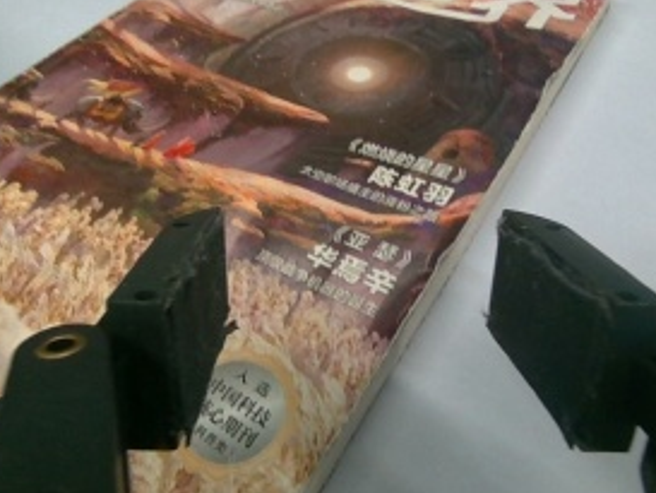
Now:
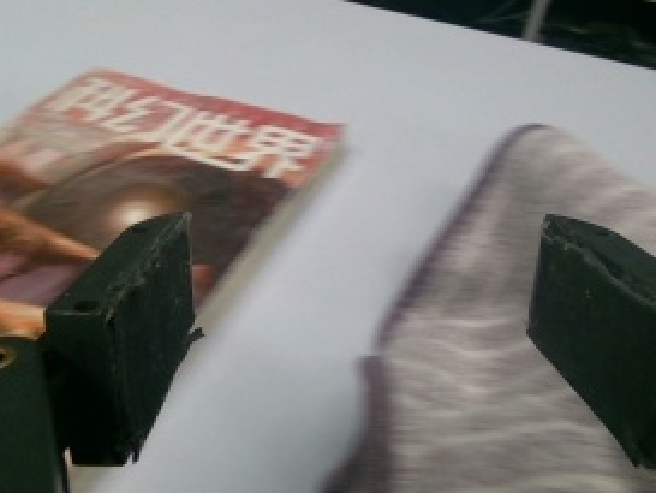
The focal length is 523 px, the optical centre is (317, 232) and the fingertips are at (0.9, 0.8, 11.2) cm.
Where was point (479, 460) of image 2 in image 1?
out of view
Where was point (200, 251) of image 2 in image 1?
[461, 113]
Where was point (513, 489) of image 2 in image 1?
out of view
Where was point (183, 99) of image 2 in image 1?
out of view
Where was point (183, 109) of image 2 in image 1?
out of view
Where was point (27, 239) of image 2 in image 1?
[227, 98]
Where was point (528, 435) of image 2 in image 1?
out of view
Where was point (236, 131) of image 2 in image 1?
out of view
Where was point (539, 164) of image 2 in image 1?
out of view
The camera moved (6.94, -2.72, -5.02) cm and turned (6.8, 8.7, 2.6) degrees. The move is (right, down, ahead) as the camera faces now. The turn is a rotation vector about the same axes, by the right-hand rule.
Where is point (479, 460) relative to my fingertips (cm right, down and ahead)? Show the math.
Match in image 1: out of view, so can't triangulate
Estimated depth ≈ 16.5 cm
Right of the camera = (x - centre x) * depth / focal length = (479 - 317) * 16.5 / 523 = 5.1 cm
Down from the camera = (y - centre y) * depth / focal length = (460 - 232) * 16.5 / 523 = 7.2 cm
Offset = (right, down, depth) - fingertips = (5.1, 7.2, 16.5) - (0.9, 0.8, 11.2) = (4.2, 6.4, 5.3) cm
Would the fingertips close on that exact spot? no
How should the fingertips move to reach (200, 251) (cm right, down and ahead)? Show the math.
Match in image 1: (461, 113)
Lens distortion: small
Without the rotation = (461, 113) rotated by (-6.8, -8.7, -2.6) degrees = (373, 175)
Shift in x = 373 - 200 = 173 px
Pixels from centre = 373 - 317 = 56 px
Depth = (focal length * move right - pixels from centre * move ahead) / shift = (523 * 6.94 - 56 * (-5.02)) / 173 = (3629.62 - (-281.12)) / 173 = 3910.74 / 173 = 22.6 cm
Right of the camera = (x - centre x) * depth / focal length = (200 - 317) * 22.6 / 523 = -5.1 cm
Down from the camera = (y - centre y) * depth / focal length = (251 - 232) * 22.6 / 523 = 0.8 cm
Offset = (right, down, depth) - fingertips = (-5.1, 0.8, 22.6) - (0.9, 0.8, 11.2) = (-6.0, 0.0, 11.4) cm
Would the fingertips close on that exact spot? no
